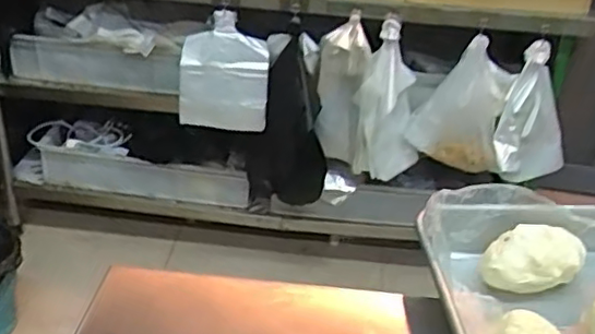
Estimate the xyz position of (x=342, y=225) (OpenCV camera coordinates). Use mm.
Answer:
(124, 162, 1932)

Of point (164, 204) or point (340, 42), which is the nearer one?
point (340, 42)

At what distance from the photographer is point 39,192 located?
6.665 feet

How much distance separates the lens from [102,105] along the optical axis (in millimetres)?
1831

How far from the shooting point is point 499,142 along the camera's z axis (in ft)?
5.210

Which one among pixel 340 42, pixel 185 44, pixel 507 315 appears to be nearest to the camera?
pixel 507 315

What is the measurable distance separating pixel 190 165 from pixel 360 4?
2.211ft

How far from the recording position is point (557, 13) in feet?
5.383

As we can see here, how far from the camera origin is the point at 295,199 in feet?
5.998

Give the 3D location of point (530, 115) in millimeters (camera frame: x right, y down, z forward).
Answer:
(523, -117, 1560)

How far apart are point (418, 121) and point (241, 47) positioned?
458mm

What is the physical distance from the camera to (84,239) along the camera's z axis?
2.120 metres

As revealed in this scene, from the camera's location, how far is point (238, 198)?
6.292 ft

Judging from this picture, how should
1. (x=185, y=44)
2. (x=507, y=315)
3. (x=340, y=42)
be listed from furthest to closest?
(x=185, y=44), (x=340, y=42), (x=507, y=315)

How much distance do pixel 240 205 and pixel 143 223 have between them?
312mm

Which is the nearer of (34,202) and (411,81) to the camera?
(411,81)

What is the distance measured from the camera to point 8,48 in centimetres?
184.2

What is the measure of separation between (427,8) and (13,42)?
3.462 feet

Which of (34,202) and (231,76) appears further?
(34,202)

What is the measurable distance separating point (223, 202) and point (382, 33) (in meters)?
0.687

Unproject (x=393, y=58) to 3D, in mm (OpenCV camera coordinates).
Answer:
(211, -239, 1527)

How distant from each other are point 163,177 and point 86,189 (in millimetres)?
229

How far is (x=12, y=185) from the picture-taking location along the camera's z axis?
2.050 meters
